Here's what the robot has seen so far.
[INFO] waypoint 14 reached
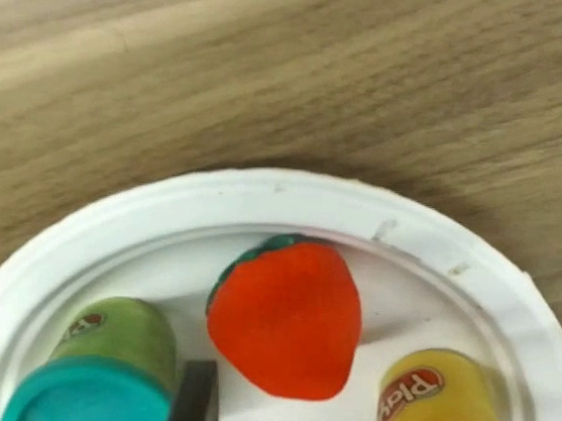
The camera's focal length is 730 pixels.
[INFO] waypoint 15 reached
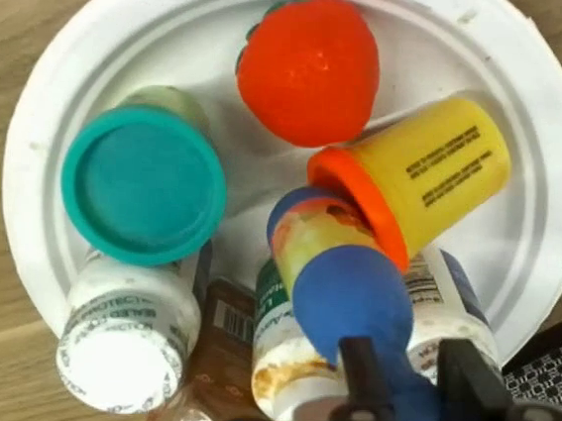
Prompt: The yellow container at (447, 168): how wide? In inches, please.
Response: roughly 1.5 inches

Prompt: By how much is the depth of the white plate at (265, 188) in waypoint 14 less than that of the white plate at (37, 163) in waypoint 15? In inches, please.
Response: 2.3 inches

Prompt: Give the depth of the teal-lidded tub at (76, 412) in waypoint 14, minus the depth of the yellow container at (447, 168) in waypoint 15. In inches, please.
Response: -1.3 inches

